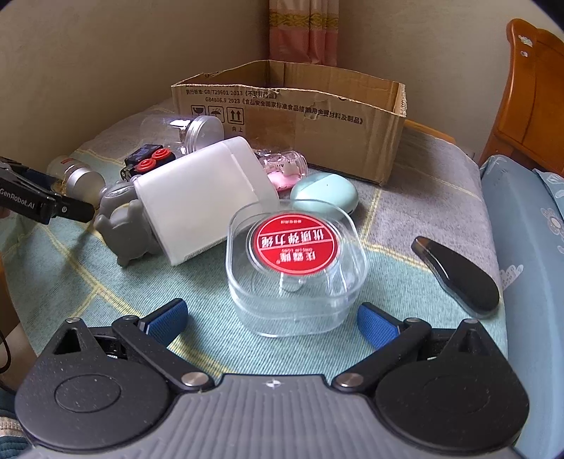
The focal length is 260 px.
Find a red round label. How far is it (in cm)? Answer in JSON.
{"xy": [296, 272], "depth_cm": 12.3}
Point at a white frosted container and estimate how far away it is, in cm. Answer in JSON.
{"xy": [204, 198], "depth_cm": 15.6}
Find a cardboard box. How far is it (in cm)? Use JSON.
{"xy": [300, 117], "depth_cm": 22.1}
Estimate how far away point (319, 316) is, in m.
0.129
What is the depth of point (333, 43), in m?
0.708
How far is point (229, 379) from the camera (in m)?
0.054
